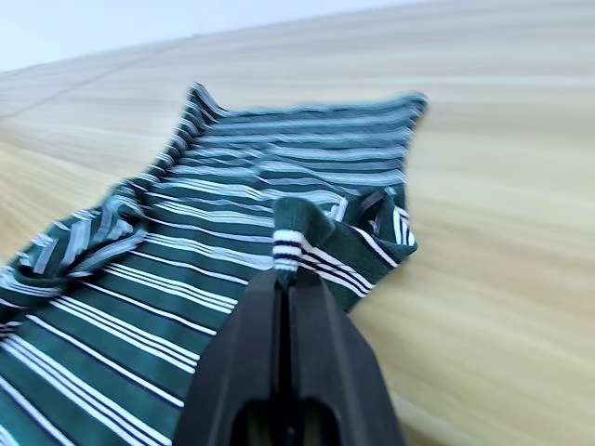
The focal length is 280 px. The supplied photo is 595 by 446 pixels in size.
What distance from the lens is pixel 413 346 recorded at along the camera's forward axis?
12.8 cm

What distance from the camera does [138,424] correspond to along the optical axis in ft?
0.424

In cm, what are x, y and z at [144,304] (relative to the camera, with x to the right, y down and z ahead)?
(-9.1, 3.7, 16.9)

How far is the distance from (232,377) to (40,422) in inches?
6.03

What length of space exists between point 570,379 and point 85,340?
0.778 feet

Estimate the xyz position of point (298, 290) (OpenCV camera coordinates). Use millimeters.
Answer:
(1, 13, 76)

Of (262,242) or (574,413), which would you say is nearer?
(574,413)

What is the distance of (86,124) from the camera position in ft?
1.360

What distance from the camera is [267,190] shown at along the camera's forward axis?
0.698 ft

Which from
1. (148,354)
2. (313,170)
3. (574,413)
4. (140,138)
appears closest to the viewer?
(574,413)

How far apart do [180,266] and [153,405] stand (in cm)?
7.9

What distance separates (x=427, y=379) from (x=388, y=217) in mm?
81

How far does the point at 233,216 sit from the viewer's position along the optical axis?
0.660 feet

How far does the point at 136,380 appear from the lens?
14.2 centimetres

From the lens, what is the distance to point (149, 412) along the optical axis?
132 millimetres

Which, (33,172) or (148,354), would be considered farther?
(33,172)

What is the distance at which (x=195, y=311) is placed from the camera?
158 mm

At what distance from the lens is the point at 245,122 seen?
0.298 m

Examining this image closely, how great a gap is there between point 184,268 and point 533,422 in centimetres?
18.4

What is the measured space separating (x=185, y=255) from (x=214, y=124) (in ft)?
0.621

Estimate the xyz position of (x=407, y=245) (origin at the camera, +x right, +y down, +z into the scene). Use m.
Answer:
(0.056, 0.002, 0.142)

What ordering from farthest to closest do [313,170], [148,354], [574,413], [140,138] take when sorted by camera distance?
1. [140,138]
2. [313,170]
3. [148,354]
4. [574,413]

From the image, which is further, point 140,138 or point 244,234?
point 140,138
